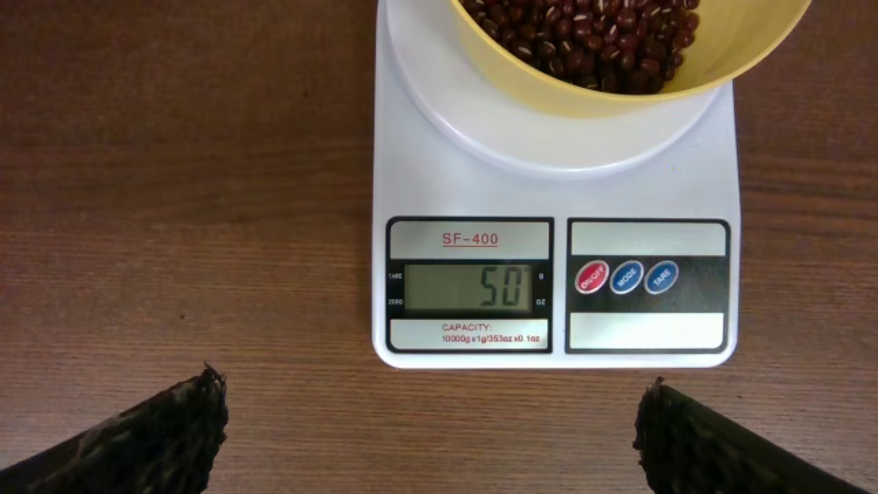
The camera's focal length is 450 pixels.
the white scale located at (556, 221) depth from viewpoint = 18 centimeters
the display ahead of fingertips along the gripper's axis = 9 centimeters
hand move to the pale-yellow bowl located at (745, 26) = Right by 10 centimeters, up by 7 centimeters and forward by 9 centimeters
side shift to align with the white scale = Right by 5 centimeters
